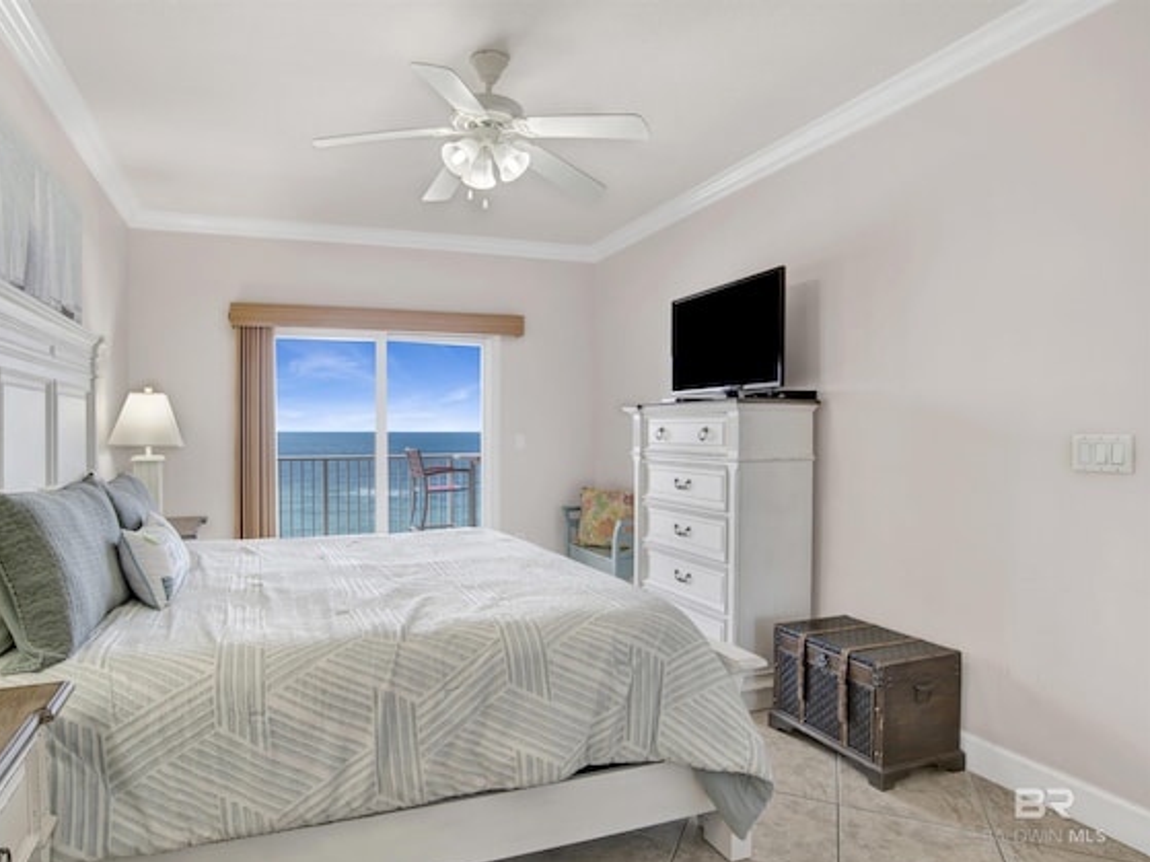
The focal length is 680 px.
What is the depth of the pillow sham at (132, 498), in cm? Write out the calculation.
Endpoints: (118, 474), (141, 527)
Real span ≈ 21.8 cm
Apparent span = √((141 − 118)² + (527 − 474)²) = 58 px
Depth = focal length × real span / apparent span = 680 × 21.8 / 58 = 255.6 cm
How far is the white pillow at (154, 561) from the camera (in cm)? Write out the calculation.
Endpoints: (155, 513), (155, 609)
Real span ≈ 28.7 cm
Apparent span = 609 − 513 = 96 px
Depth = focal length × real span / apparent span = 680 × 28.7 / 96 = 203.3 cm
